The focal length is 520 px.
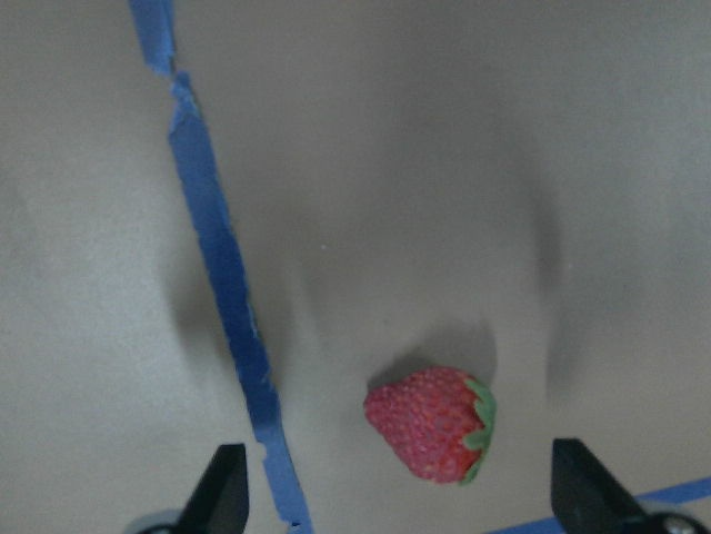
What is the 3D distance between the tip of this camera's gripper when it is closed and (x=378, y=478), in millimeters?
13

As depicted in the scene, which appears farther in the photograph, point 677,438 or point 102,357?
point 677,438

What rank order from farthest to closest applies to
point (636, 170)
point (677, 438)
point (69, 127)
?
point (677, 438) > point (636, 170) > point (69, 127)

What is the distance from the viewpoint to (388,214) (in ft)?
0.450

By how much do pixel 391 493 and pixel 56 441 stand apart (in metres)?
0.103

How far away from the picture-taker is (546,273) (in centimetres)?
14.9

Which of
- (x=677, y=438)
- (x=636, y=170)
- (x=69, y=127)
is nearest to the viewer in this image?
(x=69, y=127)

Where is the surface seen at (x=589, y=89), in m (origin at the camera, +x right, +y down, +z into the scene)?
(0.060, -0.046, 0.133)

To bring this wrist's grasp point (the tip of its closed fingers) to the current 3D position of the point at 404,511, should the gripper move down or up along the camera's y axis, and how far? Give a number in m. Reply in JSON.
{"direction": "down", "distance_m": 0.023}

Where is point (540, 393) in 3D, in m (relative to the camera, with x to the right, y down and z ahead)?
(0.058, 0.039, 0.163)

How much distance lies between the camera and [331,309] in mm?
144

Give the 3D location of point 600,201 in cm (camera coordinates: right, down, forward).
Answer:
(6.8, -1.9, 14.4)

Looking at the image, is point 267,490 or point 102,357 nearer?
point 102,357

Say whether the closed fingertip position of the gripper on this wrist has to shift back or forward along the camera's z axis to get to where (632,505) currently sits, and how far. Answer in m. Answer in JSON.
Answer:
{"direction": "back", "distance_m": 0.049}

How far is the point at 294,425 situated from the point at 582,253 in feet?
0.324

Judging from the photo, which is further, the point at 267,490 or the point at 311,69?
the point at 267,490

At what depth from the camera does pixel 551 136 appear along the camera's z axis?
136 mm

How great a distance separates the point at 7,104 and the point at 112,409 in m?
0.084

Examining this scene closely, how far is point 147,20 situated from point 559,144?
0.346ft

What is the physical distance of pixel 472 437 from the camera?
13.3 cm

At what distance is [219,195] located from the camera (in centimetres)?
13.0

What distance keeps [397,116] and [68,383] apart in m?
0.114

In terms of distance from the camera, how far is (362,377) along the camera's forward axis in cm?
15.3

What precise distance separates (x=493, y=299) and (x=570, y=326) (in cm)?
2.7

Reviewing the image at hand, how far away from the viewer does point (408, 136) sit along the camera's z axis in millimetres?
131

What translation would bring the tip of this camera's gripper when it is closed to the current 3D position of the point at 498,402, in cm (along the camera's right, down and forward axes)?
(3.2, -1.6, 0.2)

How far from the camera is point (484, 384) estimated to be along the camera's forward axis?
160 millimetres
